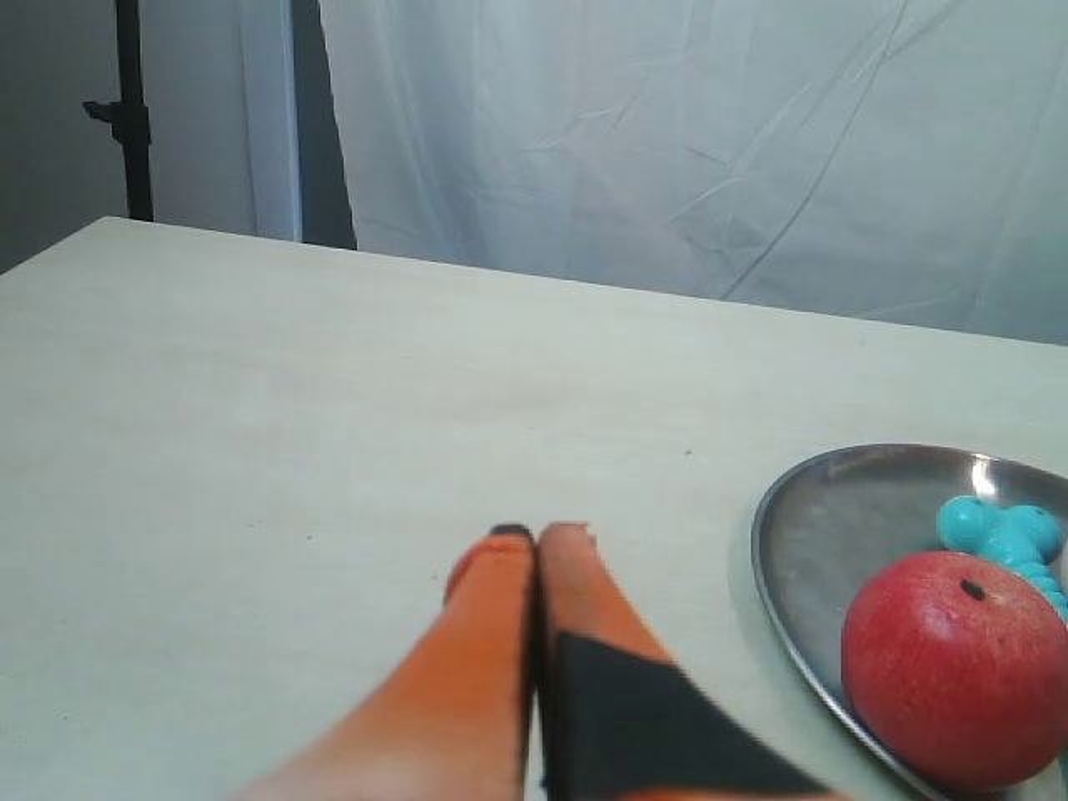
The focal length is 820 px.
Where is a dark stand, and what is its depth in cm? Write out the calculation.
Position in the image: (132, 117)
Edge pixels: (88, 115), (148, 109)
Size in the image = √((148 - 88)² + (115 - 109)²) = 60 px
Real size ≈ 5.5 cm
Distance from the camera = focal length × real size / size in the image = 820 × 5.5 / 60 = 75.2 cm
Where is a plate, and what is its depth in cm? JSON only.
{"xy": [818, 534], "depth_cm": 42.4}
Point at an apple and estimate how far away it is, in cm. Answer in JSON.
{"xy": [955, 670], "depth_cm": 28.0}
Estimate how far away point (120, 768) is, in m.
0.282
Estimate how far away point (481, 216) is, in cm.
82.5
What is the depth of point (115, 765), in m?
0.283
